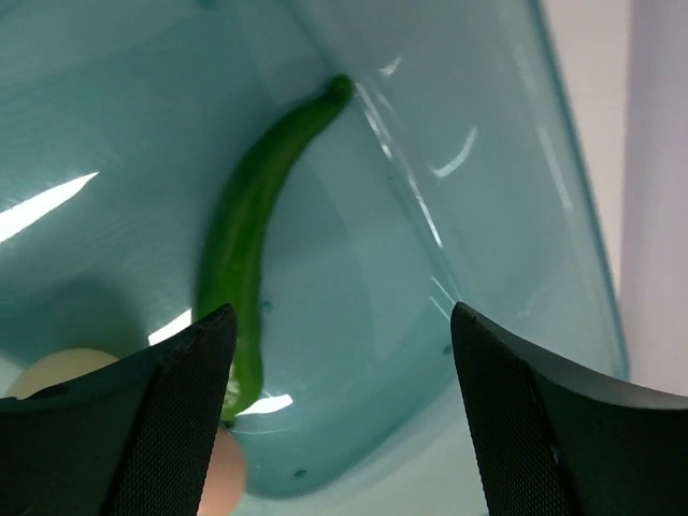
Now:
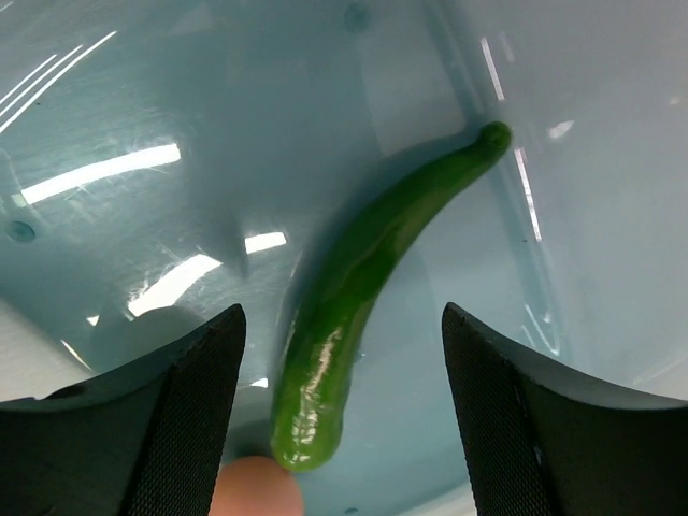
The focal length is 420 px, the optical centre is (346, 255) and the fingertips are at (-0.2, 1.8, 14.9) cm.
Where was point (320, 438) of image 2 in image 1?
[242, 375]
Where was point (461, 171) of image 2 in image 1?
[316, 114]
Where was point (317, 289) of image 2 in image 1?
[212, 253]
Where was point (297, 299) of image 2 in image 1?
[197, 257]
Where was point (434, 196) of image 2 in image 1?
[298, 137]
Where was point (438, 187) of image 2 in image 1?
[299, 130]
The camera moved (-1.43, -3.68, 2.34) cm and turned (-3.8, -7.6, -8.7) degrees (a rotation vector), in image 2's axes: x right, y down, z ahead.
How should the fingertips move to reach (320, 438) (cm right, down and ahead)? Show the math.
Match in image 1: (242, 375)
Lens distortion: small
Corrected for the turn = (242, 375) rotated by (3.8, 7.6, 8.7) degrees = (286, 331)
Parallax in y = 331 - 438 = -107 px
Pixels from centre = 331 - 255 = 76 px
Depth = (focal length · move down - pixels from centre · move ahead) / parallax = (420 · (-3.68) - 76 · 2.34) / (-107) = (-1545.6 - 177.84) / (-107) = -1723.44 / (-107) = 16.1 cm
Right of the camera = (x - centre x) · depth / focal length = (320 - 346) · 16.1 / 420 = -1.0 cm
Down from the camera = (y - centre y) · depth / focal length = (438 - 255) · 16.1 / 420 = 7.0 cm
From the fingertips = (right, down, depth) - fingertips = (-1.0, 7.0, 16.1) - (-0.2, 1.8, 14.9) = (-0.8, 5.2, 1.2) cm
If I closed now, would that point be between the fingertips? no
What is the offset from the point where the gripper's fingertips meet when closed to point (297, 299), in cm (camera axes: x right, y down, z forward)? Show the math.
Match in image 1: (197, 257)
Lens distortion: small
Corrected for the turn = (197, 257) rotated by (3.8, 7.6, 8.7) degrees = (260, 212)
Parallax in y = 212 - 299 = -87 px
Pixels from centre = 212 - 255 = -43 px
Depth = (focal length · move down - pixels from centre · move ahead) / parallax = (420 · (-3.68) - (-43) · 2.34) / (-87) = (-1545.6 - (-100.62)) / (-87) = -1444.98 / (-87) = 16.6 cm
Right of the camera = (x - centre x) · depth / focal length = (297 - 346) · 16.6 / 420 = -1.9 cm
Down from the camera = (y - centre y) · depth / focal length = (299 - 255) · 16.6 / 420 = 1.7 cm
From the fingertips = (right, down, depth) - fingertips = (-1.9, 1.7, 16.6) - (-0.2, 1.8, 14.9) = (-1.7, -0.1, 1.7) cm
If I closed now, would that point be between the fingertips? maybe
